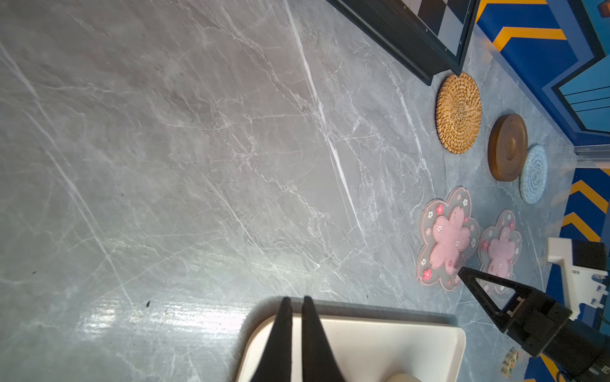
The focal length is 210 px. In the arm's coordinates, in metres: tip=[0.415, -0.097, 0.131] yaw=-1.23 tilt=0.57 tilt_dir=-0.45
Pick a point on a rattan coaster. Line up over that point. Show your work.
Rattan coaster: at (458, 101)
Going straight down, the gripper lands at: (242, 236)
Gap right in the image ≈ 0.307 m
Gap up in the image ≈ 0.151 m
Image right, in the arm's axes = (cos(yaw), sin(yaw)) = (cos(-1.23), sin(-1.23)) = (0.334, -0.942)
Image up, in the arm's axes = (-sin(yaw), cos(yaw)) = (0.942, 0.334)
Move = gap right · image right + gap up · image up = 0.307 · (0.334, -0.942) + 0.151 · (0.942, 0.334) = (0.245, -0.239) m
Goal = tip + move = (0.415, -0.097) + (0.245, -0.239) = (0.660, -0.336) m
Distance to move = √(0.245² + (-0.239)²) = 0.342 m
Lined up to begin with (within 0.02 m)? 0.342 ≥ 0.02, so no
